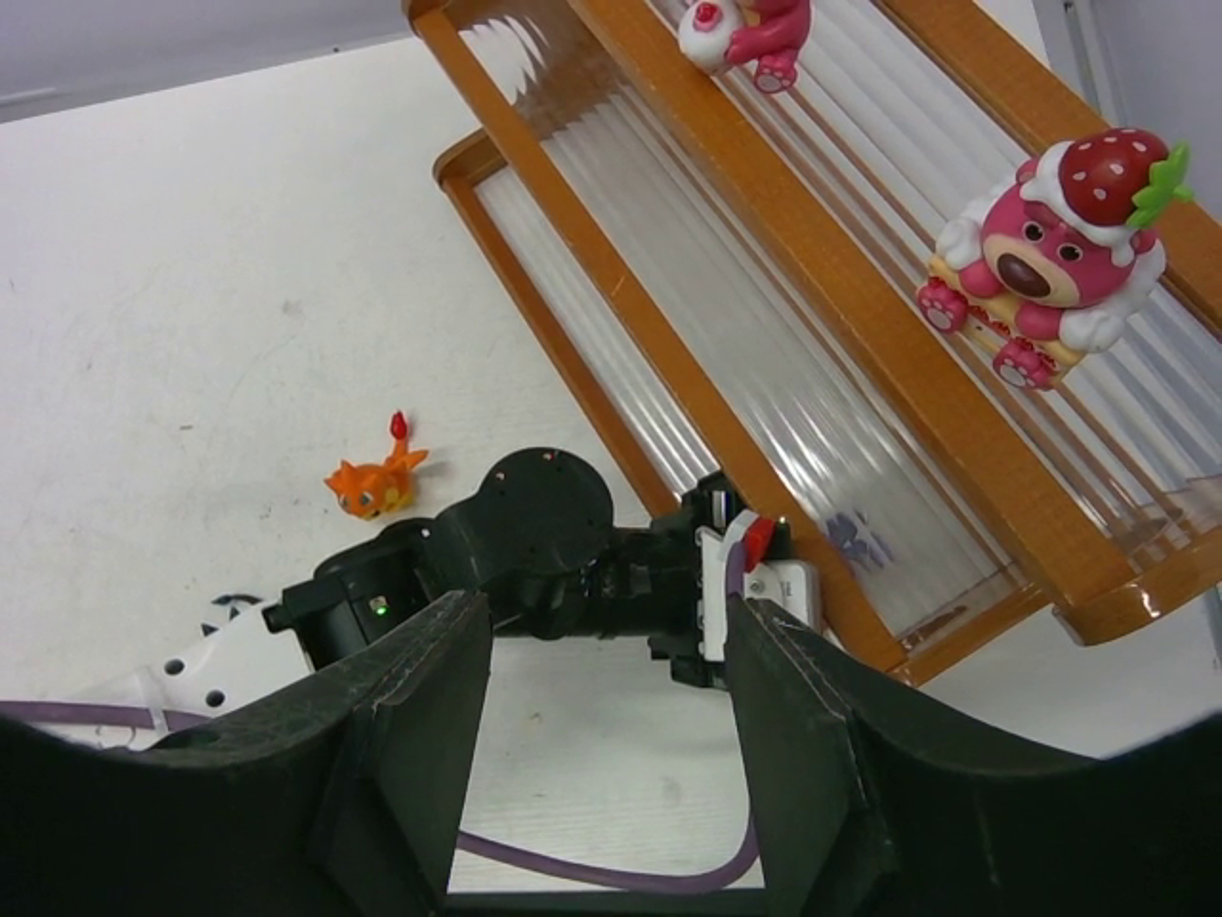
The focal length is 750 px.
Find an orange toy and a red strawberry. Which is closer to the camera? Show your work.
Orange toy: pixel (371, 491), depth ≈ 50.4 cm
Red strawberry: pixel (1104, 167), depth ≈ 15.7 cm
Comparison: 15.7 < 50.4
Closer to the camera: red strawberry
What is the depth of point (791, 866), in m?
0.085
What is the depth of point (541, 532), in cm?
30.2
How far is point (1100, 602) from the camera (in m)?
0.187
